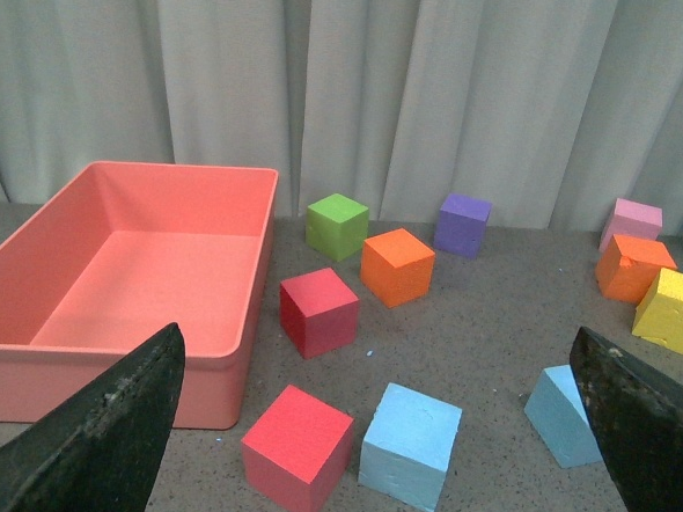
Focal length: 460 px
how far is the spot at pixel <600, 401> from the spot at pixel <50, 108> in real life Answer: As the crow flies, the spot at pixel <50, 108> to the spot at pixel <600, 401> is 29.6 in.
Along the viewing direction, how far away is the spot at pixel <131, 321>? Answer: In this image, the depth of the spot at pixel <131, 321> is roughly 19.6 in.
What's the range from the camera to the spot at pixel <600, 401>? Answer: From where the picture was taken, the spot at pixel <600, 401> is about 3.6 in away.
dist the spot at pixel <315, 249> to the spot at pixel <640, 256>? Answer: The straight-line distance between the spot at pixel <315, 249> and the spot at pixel <640, 256> is 16.0 in.
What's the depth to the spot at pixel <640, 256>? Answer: Seen from the camera, the spot at pixel <640, 256> lies at a depth of 22.1 in.
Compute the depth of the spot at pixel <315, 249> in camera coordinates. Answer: The camera is separated from the spot at pixel <315, 249> by 25.3 in.
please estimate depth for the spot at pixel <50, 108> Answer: The camera's distance to the spot at pixel <50, 108> comes out to 25.0 in.
